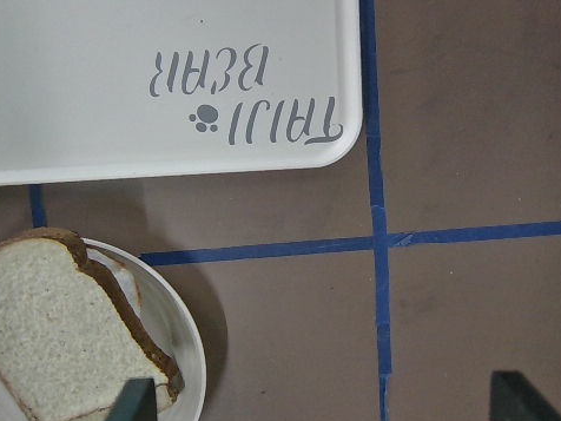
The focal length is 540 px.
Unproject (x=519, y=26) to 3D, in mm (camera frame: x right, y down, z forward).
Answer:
(165, -127, 369)

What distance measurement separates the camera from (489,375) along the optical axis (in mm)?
415

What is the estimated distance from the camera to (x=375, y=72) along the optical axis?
0.375 m

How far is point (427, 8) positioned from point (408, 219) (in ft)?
0.485

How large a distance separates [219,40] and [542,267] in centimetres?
28.4

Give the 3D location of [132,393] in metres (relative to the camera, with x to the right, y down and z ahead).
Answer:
(-0.037, 0.045, 0.137)

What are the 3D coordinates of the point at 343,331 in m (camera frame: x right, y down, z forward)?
(0.047, 0.090, 0.410)

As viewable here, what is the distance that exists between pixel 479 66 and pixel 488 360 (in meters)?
0.216

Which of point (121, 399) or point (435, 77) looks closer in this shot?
point (121, 399)

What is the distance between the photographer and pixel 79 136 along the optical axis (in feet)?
1.253

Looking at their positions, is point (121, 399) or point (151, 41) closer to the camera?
point (121, 399)

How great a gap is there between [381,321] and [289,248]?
0.288ft

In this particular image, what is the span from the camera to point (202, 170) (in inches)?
14.85

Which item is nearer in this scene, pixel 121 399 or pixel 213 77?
pixel 121 399

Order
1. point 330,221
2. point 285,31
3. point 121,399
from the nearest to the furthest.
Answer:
1. point 121,399
2. point 285,31
3. point 330,221

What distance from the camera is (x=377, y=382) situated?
0.417 meters

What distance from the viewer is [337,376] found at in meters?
0.416

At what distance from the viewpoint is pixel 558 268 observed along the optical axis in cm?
40.0

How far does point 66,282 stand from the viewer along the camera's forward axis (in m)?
0.362

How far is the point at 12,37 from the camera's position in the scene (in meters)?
0.369

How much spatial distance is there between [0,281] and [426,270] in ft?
0.964

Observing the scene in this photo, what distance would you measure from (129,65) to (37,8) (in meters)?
0.072

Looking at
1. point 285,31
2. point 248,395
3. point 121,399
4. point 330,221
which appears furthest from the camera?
point 248,395
